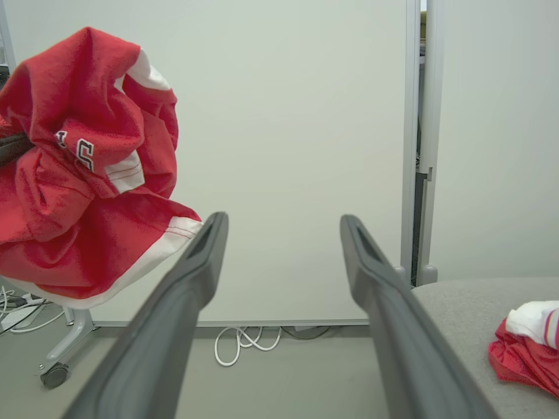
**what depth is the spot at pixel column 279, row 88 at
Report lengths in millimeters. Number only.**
668

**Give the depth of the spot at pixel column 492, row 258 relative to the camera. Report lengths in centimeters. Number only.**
72.9

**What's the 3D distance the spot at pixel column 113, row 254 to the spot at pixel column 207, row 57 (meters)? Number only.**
0.598

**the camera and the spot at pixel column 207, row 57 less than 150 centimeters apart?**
yes

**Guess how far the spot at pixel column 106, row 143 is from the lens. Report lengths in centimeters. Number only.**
16.7

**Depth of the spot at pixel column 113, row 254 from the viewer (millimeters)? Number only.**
211

